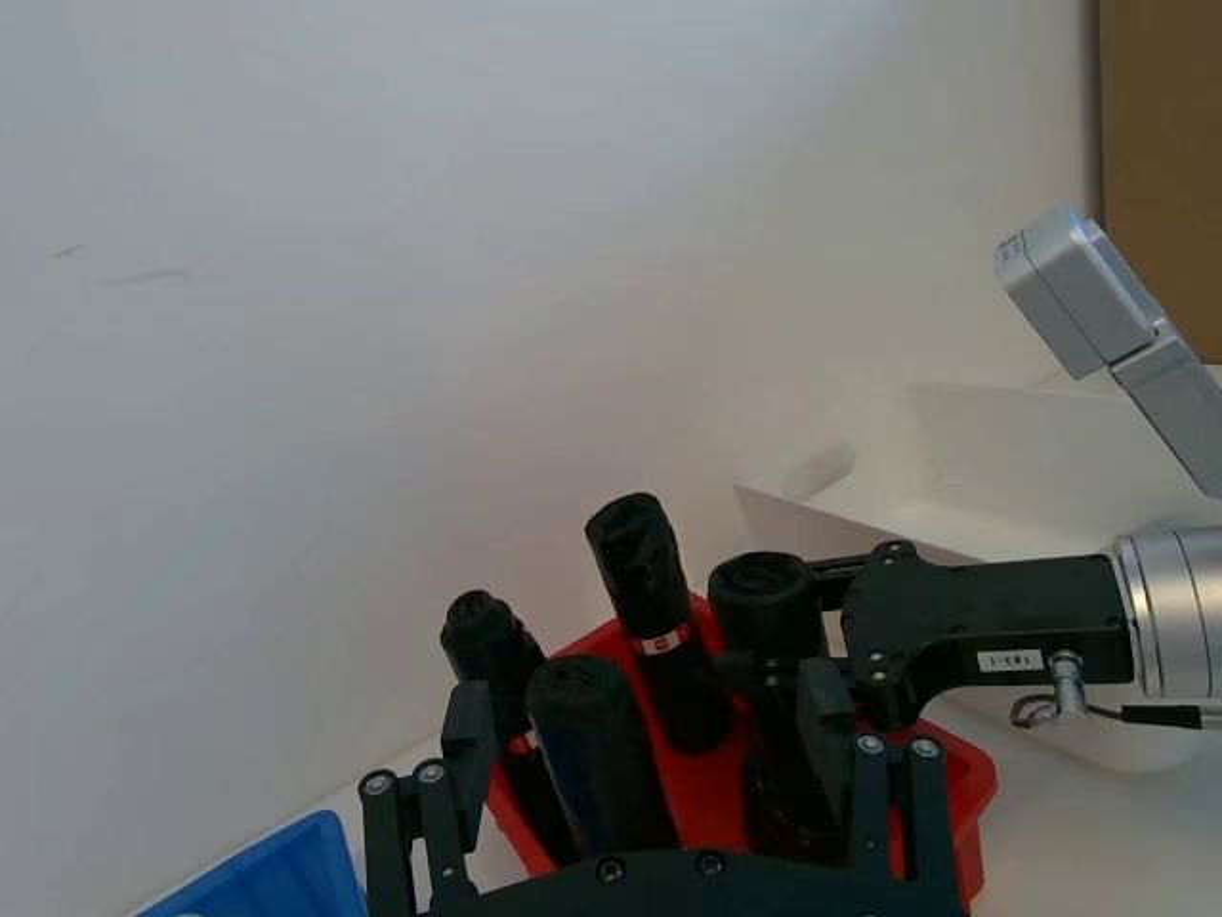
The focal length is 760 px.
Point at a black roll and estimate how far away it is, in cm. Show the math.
Pixel: (602, 755)
Opposite edges: (550, 776), (647, 741)
Span in pixels = √((647 - 550)² + (776 - 741)²) = 103 px
Actual span ≈ 3.9 cm
Distance from the camera = focal length × actual span / span in pixels = 760 × 3.9 / 103 = 28.8 cm
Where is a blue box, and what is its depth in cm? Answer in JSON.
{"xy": [289, 870], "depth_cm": 38.7}
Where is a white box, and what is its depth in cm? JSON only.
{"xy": [993, 461], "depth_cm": 55.7}
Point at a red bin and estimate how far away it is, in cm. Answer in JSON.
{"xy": [972, 780], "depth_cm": 30.6}
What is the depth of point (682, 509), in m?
0.615
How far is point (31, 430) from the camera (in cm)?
39.4
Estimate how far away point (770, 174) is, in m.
0.599
